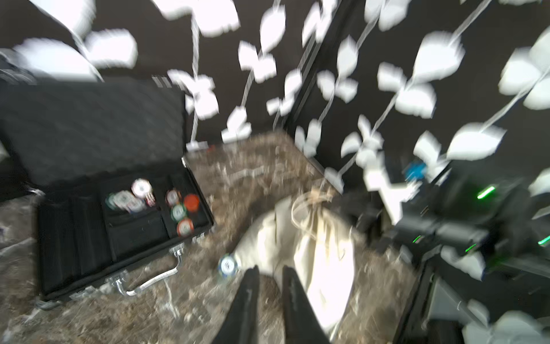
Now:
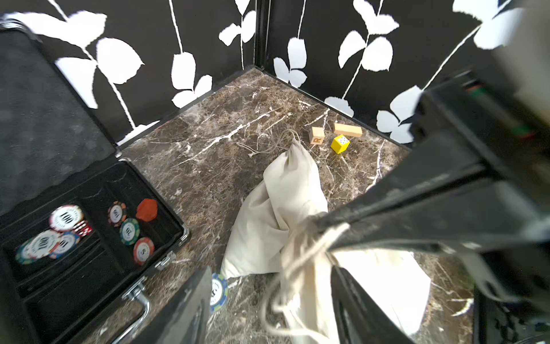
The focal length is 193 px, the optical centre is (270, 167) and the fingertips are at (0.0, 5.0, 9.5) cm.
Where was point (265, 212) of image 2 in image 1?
[271, 231]
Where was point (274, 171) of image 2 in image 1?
[283, 208]
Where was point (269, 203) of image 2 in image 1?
[275, 226]
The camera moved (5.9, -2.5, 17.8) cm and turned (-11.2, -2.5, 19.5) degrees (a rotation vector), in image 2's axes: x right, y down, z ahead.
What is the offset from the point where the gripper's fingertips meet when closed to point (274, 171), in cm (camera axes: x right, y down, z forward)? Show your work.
In image 1: (283, 208)
Lens distortion: small
With the camera's turn undone = (283, 208) rotated by (11.2, 2.5, -19.5) degrees = (297, 163)
Shift in x = 297 - 274 = 23 px
Pixels from centre = 297 - 270 = 27 px
Depth = (focal length * move right - pixels from centre * move ahead) / shift = (193 * 5.9 - 27 * 17.8) / 23 = (1138.7 - 480.6) / 23 = 658.1 / 23 = 28.6 cm
Right of the camera = (x - centre x) * depth / focal length = (274 - 270) * 28.6 / 193 = 0.6 cm
Down from the camera = (y - centre y) * depth / focal length = (171 - 167) * 28.6 / 193 = 0.6 cm
From the fingertips = (right, down, depth) - fingertips = (0.6, 0.6, 28.6) - (0.0, 5.0, 9.5) = (0.6, -4.4, 19.1) cm
Would closing now pinch that exact spot? no
